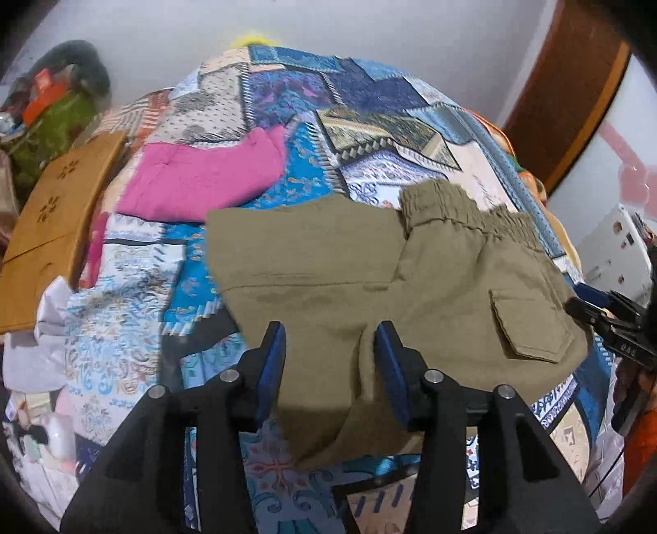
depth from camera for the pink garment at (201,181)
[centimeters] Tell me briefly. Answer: Measured from the camera, the pink garment at (201,181) is 30.9 cm away.
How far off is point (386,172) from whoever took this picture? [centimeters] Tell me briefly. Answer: The distance from the camera to point (386,172) is 25.1 cm.
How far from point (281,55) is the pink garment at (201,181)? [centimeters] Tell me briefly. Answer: Straight-line distance, the pink garment at (201,181) to point (281,55): 48.5 cm.
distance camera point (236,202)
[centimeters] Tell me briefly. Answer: The range from the camera to point (236,202) is 28.6 cm.
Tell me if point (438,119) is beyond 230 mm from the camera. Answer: yes
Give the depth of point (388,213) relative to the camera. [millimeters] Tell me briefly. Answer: The z-distance from the camera to point (388,213) is 191 mm.
